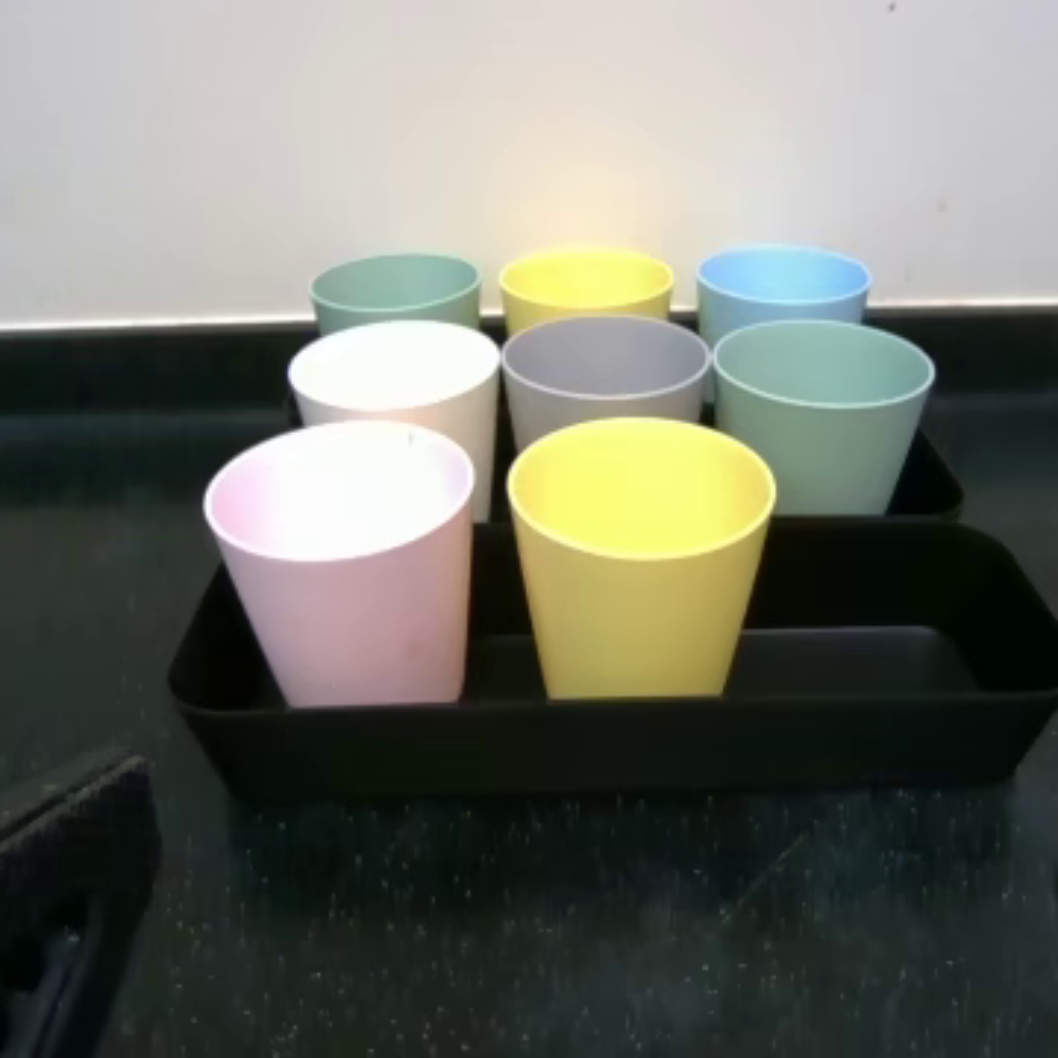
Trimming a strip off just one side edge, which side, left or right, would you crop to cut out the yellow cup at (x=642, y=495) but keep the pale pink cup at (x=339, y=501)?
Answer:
Right.
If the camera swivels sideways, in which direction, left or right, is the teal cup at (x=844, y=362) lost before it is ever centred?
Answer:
Left.
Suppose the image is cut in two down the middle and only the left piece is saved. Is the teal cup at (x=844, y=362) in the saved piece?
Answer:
No.
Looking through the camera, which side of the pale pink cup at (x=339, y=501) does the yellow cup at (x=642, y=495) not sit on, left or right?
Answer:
Left.
